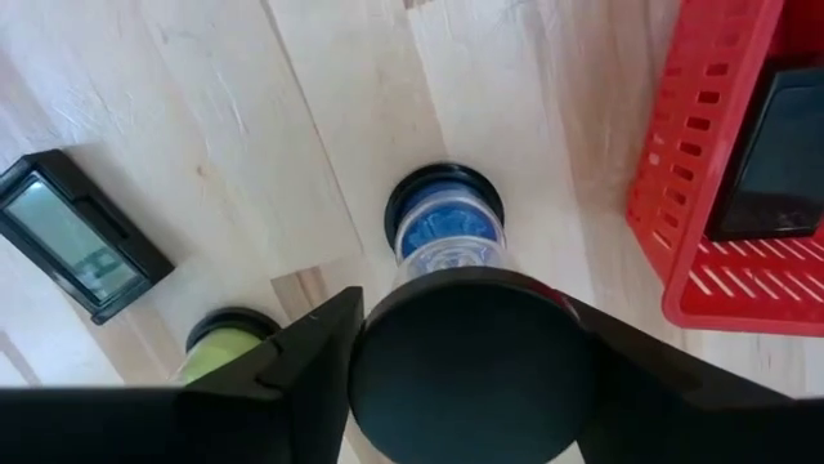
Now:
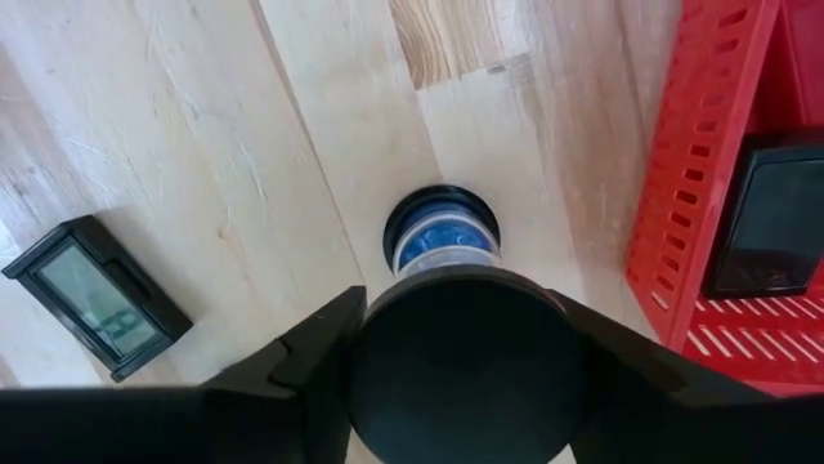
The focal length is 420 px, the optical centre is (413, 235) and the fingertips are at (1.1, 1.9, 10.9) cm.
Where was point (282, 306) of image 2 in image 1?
[269, 249]
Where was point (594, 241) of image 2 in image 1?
[595, 181]
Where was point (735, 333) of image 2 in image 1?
[739, 273]
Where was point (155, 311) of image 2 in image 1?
[132, 252]
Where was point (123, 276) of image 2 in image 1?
[96, 214]
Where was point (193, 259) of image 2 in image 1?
[171, 197]
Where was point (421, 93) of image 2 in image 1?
[412, 13]
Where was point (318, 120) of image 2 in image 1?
[300, 49]
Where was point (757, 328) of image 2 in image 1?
[762, 269]
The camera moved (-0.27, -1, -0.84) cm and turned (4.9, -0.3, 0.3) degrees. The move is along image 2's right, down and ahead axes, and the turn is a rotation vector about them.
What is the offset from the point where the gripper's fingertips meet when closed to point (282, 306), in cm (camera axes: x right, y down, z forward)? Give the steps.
Match in image 1: (269, 249)
Lens distortion: small
Corrected for the turn = (269, 249) rotated by (-4.9, 0.3, -0.3) degrees = (271, 286)
Disparity in y = 286 - 306 = -20 px
Pixels from centre = 286 - 235 = 51 px
Depth = (focal length × move down - pixels from centre × move ahead) / disparity = (420 × (-1) - 51 × (-0.84)) / (-20) = (-420 - (-42.84)) / (-20) = -377.16 / (-20) = 18.9 cm
Right of the camera = (x - centre x) × depth / focal length = (282 - 413) × 18.9 / 420 = -5.9 cm
Down from the camera = (y - centre y) × depth / focal length = (306 - 235) × 18.9 / 420 = 3.2 cm
Offset = (right, down, depth) - fingertips = (-5.9, 3.2, 18.9) - (1.1, 1.9, 10.9) = (-7.0, 1.3, 8.0) cm
Between the fingers? no
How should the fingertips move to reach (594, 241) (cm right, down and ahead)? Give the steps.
Match in image 1: (595, 181)
Lens distortion: small
Corrected for the turn = (595, 181) rotated by (-4.9, 0.3, -0.3) degrees = (596, 216)
Disparity in y = 216 - 241 = -25 px
Pixels from centre = 216 - 235 = -19 px
Depth = (focal length × move down - pixels from centre × move ahead) / disparity = (420 × (-1) - (-19) × (-0.84)) / (-25) = (-420 - 15.96) / (-25) = -435.96 / (-25) = 17.4 cm
Right of the camera = (x - centre x) × depth / focal length = (594 - 413) × 17.4 / 420 = 7.5 cm
Down from the camera = (y - centre y) × depth / focal length = (241 - 235) × 17.4 / 420 = 0.2 cm
Offset = (right, down, depth) - fingertips = (7.5, 0.2, 17.4) - (1.1, 1.9, 10.9) = (6.4, -1.7, 6.5) cm
Between the fingers? no
